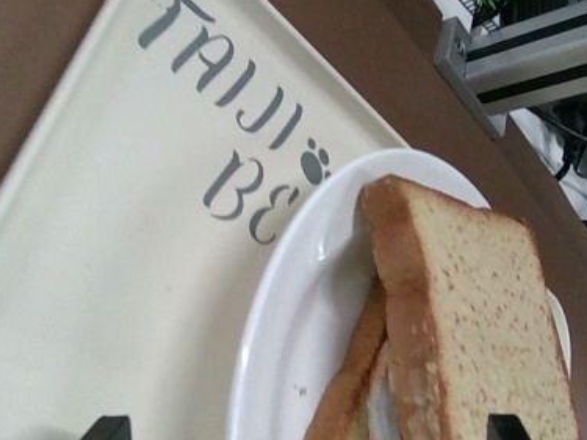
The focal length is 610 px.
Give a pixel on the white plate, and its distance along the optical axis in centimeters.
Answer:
(290, 364), 23.2 centimeters

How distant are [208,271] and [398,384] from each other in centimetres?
7.5

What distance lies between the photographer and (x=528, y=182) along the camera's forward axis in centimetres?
44.3

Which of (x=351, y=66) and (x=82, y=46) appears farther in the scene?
(x=351, y=66)

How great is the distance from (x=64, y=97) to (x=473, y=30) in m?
0.329

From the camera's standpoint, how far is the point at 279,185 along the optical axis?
24.6cm

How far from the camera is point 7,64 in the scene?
0.174 meters

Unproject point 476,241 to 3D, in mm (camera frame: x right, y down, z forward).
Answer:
(76, 9, 246)

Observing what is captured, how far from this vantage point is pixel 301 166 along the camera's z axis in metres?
0.257

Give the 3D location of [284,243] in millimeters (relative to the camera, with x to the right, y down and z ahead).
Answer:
(-3, 7, 189)

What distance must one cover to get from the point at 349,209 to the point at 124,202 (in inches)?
3.27

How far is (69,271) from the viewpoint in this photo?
0.178 metres

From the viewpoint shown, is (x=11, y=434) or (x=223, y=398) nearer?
(x=11, y=434)

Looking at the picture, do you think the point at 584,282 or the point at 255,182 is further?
the point at 584,282

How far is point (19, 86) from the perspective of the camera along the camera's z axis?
0.176 meters

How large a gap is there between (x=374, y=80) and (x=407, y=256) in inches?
4.99

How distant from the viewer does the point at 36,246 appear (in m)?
0.172

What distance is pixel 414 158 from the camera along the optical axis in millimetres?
254
